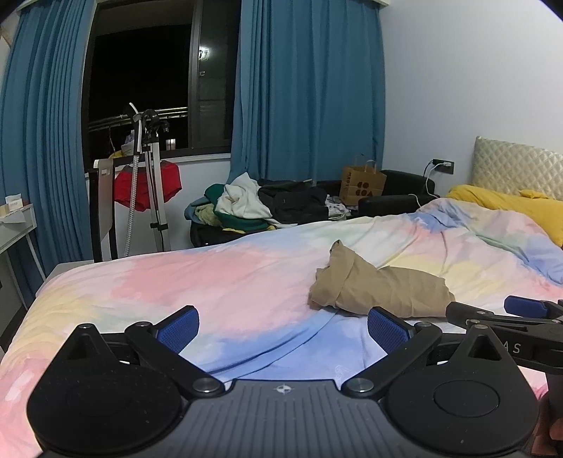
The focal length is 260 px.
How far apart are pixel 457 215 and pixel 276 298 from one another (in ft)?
3.20

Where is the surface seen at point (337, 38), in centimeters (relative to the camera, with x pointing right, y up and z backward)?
(49.0, 195.5, -187.0)

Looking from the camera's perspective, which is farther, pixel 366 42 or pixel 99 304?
pixel 366 42

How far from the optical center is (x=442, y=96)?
158.7 cm

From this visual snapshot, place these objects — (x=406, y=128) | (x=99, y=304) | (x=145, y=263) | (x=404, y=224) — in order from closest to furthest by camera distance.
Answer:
(x=99, y=304), (x=145, y=263), (x=404, y=224), (x=406, y=128)

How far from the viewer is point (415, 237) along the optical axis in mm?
904

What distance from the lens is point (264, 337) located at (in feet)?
1.50

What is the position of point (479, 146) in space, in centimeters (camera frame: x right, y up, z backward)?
(127.3, 66.8, -130.5)

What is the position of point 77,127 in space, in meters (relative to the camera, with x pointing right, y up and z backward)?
(-1.627, 0.958, -1.457)

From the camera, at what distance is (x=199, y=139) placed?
2069 mm

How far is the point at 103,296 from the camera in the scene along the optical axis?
20.86 inches

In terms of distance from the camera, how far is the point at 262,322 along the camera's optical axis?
50.4cm

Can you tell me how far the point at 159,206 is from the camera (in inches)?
53.41

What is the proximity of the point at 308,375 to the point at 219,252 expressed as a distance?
0.50 meters

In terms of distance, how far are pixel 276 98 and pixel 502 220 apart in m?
1.85

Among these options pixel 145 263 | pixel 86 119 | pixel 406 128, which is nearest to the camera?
pixel 145 263

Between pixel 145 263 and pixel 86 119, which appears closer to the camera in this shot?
pixel 145 263

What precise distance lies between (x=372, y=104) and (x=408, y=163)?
27.37 inches

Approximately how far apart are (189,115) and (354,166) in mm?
1568

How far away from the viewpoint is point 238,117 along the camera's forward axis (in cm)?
187.7

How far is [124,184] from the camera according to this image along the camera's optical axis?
141.8cm

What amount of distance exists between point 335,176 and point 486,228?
165.6cm

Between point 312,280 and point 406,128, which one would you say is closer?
point 312,280
